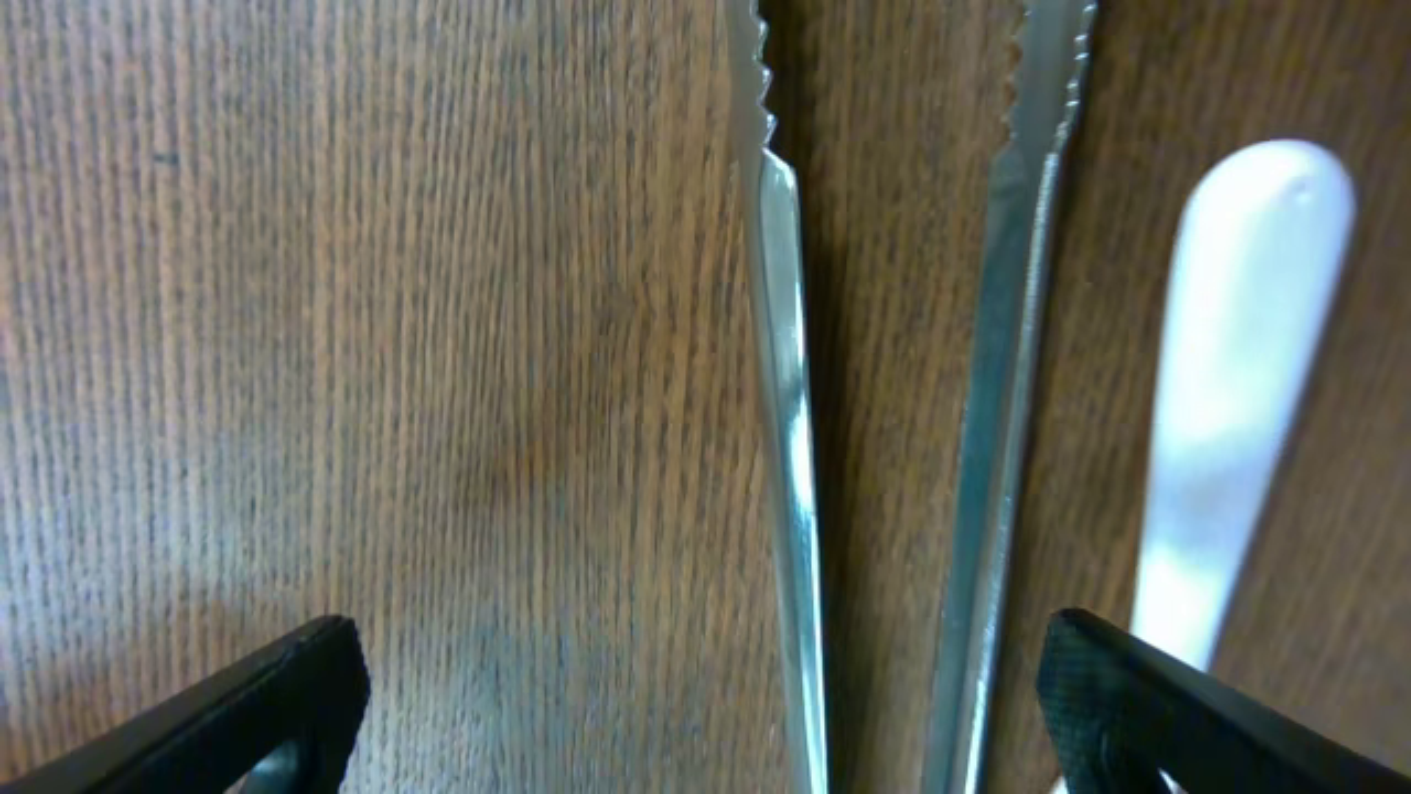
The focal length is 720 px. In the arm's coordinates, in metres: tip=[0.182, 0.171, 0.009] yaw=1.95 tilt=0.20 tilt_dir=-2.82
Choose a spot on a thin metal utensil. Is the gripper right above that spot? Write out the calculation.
Thin metal utensil: pixel (1026, 168)
Where the gripper would land: (699, 574)
Offset right in the image ≈ 0.044 m
Offset up in the image ≈ 0.063 m
Image right, in the arm's axes = (cos(yaw), sin(yaw)) = (cos(1.95), sin(1.95)) = (-0.370, 0.929)
Image up, in the arm's axes = (-sin(yaw), cos(yaw)) = (-0.929, -0.370)
Move = offset right × image right + offset up × image up = 0.044 × (-0.370, 0.929) + 0.063 × (-0.929, -0.370) = (-0.075, 0.018) m
New position = tip + move = (0.182, 0.171) + (-0.075, 0.018) = (0.107, 0.189) m
Length of the move = √((-0.075)² + 0.018²) = 0.077 m
Lined up (within 0.02 m)? 0.077 ≥ 0.02, so no
